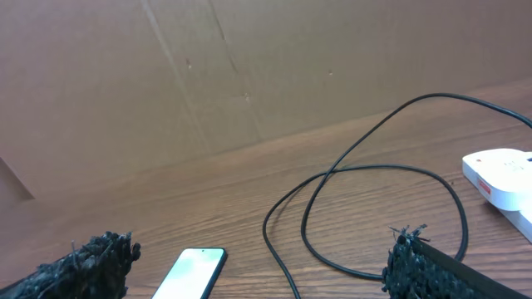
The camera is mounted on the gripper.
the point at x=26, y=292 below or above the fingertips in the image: Below.
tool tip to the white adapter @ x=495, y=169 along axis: 16.2 centimeters.
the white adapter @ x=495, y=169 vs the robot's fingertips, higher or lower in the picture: Higher.
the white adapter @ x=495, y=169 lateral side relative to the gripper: Right.
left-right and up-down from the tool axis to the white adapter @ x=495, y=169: Right: 22.9 centimeters, down: 5.8 centimeters.
